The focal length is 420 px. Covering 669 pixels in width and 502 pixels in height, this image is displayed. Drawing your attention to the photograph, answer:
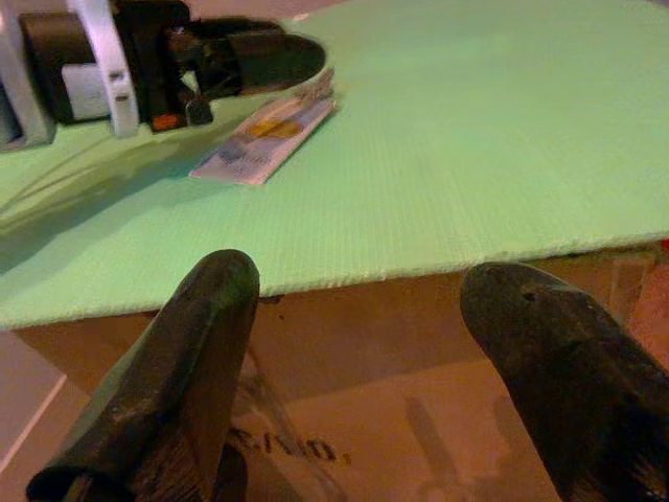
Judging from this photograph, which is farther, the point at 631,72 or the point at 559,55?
the point at 559,55

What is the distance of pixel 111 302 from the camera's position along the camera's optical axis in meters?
0.17

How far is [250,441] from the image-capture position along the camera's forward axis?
450 millimetres

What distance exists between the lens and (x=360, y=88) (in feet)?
0.89

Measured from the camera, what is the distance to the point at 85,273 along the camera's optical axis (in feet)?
0.62

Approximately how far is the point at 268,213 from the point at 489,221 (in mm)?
94

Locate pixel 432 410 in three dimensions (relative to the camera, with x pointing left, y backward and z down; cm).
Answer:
(-7.3, -30.8, 11.8)

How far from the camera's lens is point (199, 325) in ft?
0.22

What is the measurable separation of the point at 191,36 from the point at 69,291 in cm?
12.6

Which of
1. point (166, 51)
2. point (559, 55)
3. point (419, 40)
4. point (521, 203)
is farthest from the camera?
point (419, 40)

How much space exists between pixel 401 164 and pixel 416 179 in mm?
15

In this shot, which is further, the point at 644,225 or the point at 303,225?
the point at 303,225

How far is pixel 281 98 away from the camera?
277 millimetres

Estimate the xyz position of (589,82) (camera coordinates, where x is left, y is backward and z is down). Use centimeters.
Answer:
(-12.9, -21.0, -8.3)

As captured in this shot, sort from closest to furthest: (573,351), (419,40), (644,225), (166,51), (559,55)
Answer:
(573,351), (644,225), (166,51), (559,55), (419,40)

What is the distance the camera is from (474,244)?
148 millimetres

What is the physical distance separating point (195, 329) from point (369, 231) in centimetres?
10.7

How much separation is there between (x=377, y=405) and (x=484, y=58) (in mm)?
252

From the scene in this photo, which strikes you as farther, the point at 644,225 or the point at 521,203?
the point at 521,203

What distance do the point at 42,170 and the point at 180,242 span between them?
17.1cm

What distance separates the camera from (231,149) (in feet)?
0.80

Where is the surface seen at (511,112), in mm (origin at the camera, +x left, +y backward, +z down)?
(-88, -207, -67)

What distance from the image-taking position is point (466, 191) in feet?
0.56
